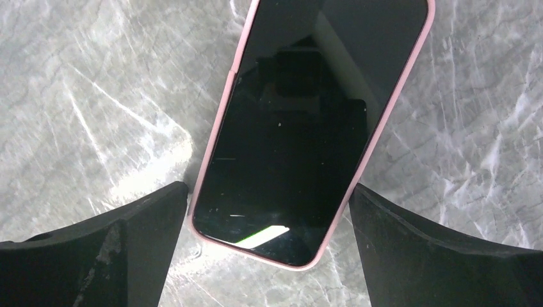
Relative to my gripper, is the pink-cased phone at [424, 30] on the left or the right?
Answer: right
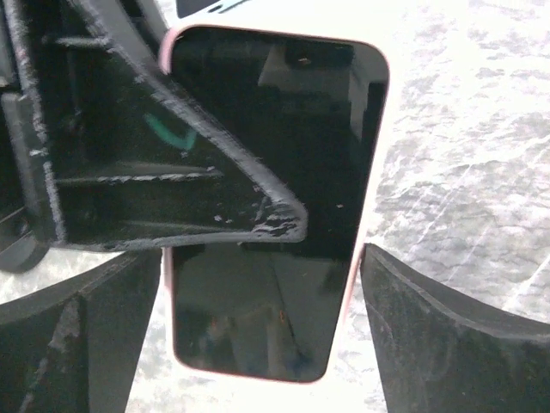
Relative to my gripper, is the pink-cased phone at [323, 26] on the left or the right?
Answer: right
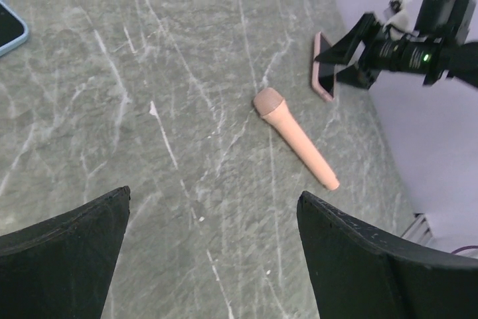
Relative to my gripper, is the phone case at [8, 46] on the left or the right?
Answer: left
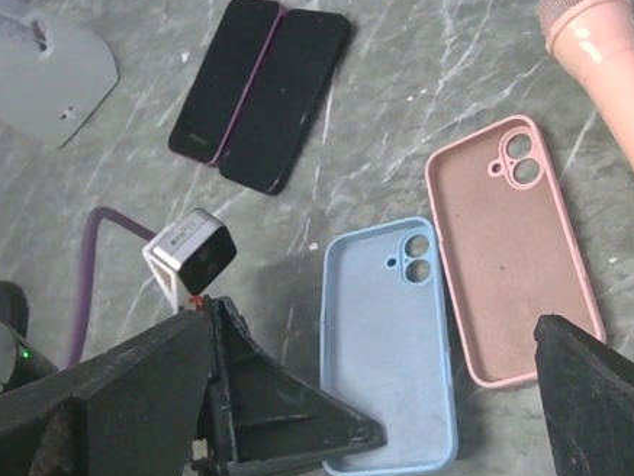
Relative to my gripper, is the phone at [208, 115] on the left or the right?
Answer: left
